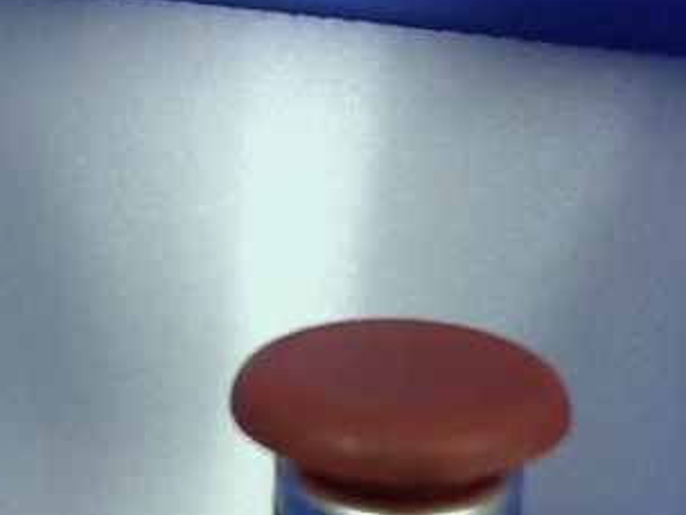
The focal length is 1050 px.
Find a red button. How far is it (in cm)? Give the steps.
Location: (402, 414)
Edges: (233, 414), (569, 414)
Size in the image = 569 - 233 = 336 px
Physical size: about 4.1 cm
Depth = focal length * physical size / size in the image = 1050 * 4.1 / 336 = 12.8 cm
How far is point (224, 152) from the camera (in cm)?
20.3
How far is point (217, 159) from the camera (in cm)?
20.3
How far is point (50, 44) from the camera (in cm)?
19.9
